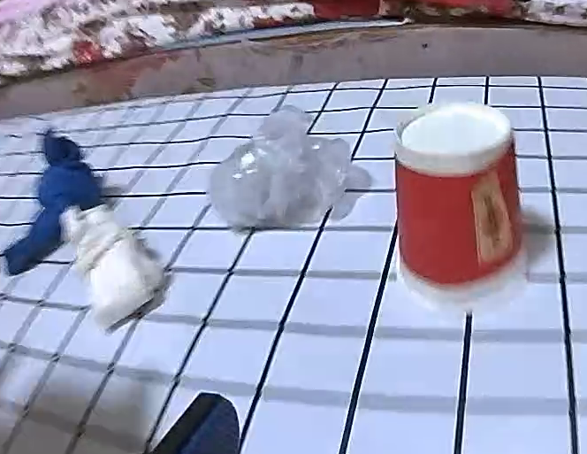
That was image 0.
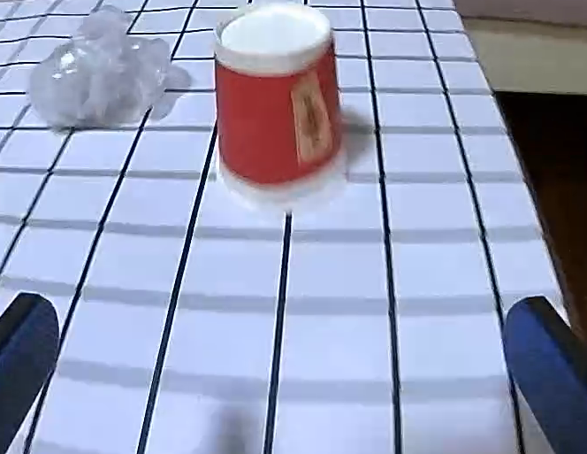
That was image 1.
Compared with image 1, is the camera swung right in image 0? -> no
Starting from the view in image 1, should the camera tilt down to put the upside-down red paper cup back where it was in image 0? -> no
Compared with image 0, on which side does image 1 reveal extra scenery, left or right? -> right
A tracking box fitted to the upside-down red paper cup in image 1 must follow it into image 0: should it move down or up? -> down
